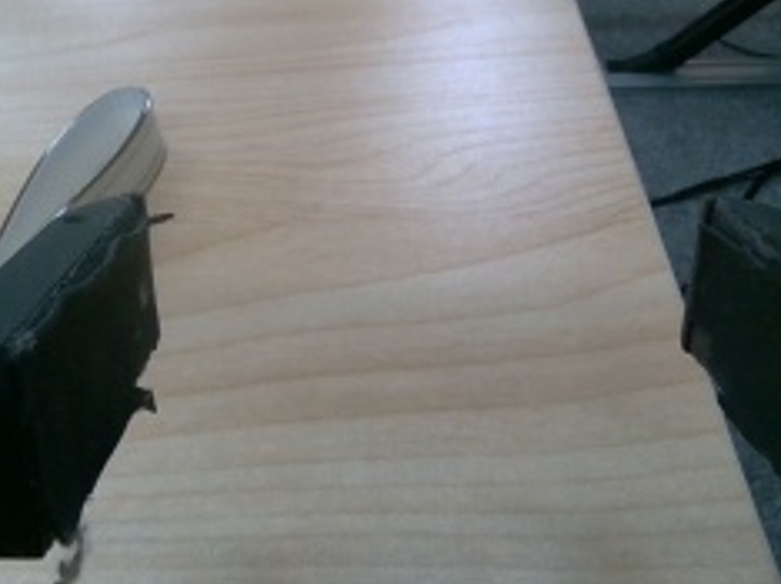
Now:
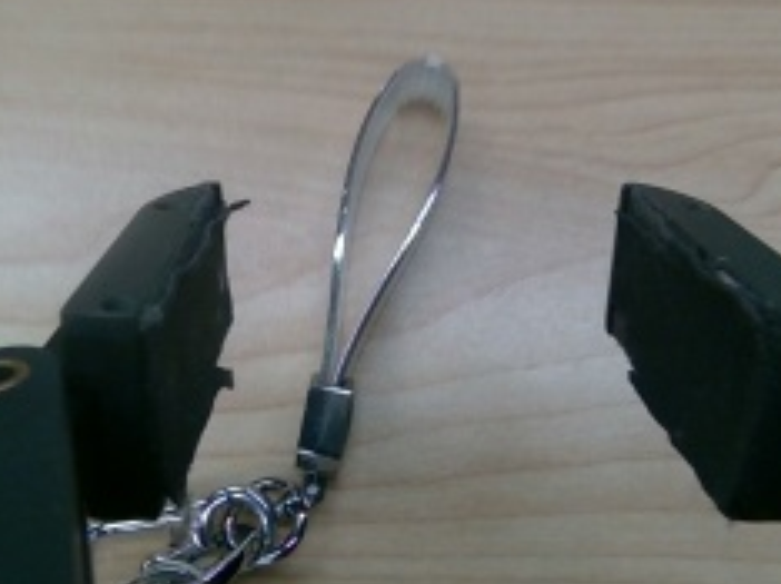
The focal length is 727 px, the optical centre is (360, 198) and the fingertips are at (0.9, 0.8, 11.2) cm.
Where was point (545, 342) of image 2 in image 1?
[251, 285]
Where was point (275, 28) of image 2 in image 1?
[38, 106]
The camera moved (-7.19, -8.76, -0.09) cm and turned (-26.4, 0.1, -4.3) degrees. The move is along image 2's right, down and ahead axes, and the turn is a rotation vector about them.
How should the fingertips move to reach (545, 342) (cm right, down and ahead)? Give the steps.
Match in image 1: (251, 285)
Lens distortion: small
Without the rotation = (251, 285) rotated by (26.4, -0.1, 4.3) degrees = (250, -70)
Parallax in y = -70 − 342 = -412 px
Pixels from centre = -70 − 198 = -268 px
Depth = (focal length × move down − pixels from centre × move ahead) / parallax = (727 × (-8.76) − (-268) × (-0.09)) / (-412) = (-6368.52 − 24.12) / (-412) = -6392.64 / (-412) = 15.5 cm
Right of the camera = (x − centre x) × depth / focal length = (545 − 360) × 15.5 / 727 = 3.9 cm
Down from the camera = (y − centre y) × depth / focal length = (342 − 198) × 15.5 / 727 = 3.1 cm
From the fingertips = (right, down, depth) − fingertips = (3.9, 3.1, 15.5) − (0.9, 0.8, 11.2) = (3.0, 2.3, 4.3) cm
Between the fingers? no
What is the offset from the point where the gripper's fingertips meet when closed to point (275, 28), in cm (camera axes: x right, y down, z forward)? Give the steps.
Match in image 1: (38, 106)
Lens distortion: small
Without the rotation = (38, 106) rotated by (26.4, -0.1, 4.3) degrees = (-5, -317)
Parallax in y = -317 − 28 = -345 px
Pixels from centre = -317 − 198 = -515 px
Depth = (focal length × move down − pixels from centre × move ahead) / parallax = (727 × (-8.76) − (-515) × (-0.09)) / (-345) = (-6368.52 − 46.35) / (-345) = -6414.87 / (-345) = 18.6 cm
Right of the camera = (x − centre x) × depth / focal length = (275 − 360) × 18.6 / 727 = -2.2 cm
Down from the camera = (y − centre y) × depth / focal length = (28 − 198) × 18.6 / 727 = -4.3 cm
From the fingertips = (right, down, depth) − fingertips = (-2.2, -4.3, 18.6) − (0.9, 0.8, 11.2) = (-3.1, -5.1, 7.4) cm
Between the fingers? no
